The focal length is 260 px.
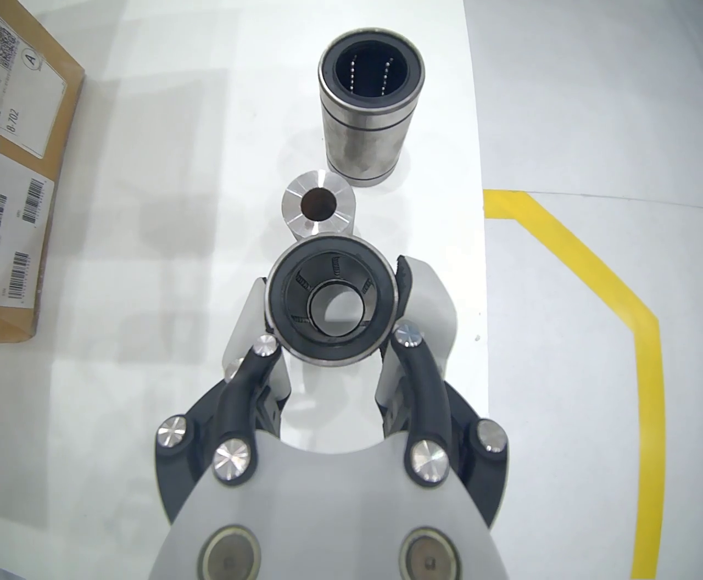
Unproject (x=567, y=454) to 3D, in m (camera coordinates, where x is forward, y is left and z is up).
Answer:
(0.672, -0.643, -0.493)

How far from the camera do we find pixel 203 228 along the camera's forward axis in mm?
186

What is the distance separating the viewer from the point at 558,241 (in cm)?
77.0

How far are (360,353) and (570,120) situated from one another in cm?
125.3

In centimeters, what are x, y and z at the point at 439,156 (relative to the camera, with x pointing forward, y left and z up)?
(18.5, -7.1, 9.0)

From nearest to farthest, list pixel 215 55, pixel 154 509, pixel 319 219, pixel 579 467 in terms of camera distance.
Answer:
pixel 319 219 < pixel 154 509 < pixel 215 55 < pixel 579 467

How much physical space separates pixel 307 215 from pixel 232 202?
8.5 centimetres

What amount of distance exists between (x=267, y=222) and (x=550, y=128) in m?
1.127

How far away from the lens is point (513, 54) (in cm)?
90.0

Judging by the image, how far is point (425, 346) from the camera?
0.267 feet

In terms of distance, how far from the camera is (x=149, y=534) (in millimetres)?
158

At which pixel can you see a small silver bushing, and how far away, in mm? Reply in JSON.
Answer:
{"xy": [318, 205], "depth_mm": 135}

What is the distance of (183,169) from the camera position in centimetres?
19.2

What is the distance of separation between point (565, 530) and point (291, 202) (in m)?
1.124

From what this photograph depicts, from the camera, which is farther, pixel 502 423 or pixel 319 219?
pixel 502 423

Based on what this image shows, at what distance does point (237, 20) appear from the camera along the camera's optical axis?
21.0 centimetres

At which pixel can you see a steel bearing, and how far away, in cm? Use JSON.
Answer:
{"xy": [330, 299], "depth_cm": 15.2}

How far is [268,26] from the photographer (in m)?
0.207
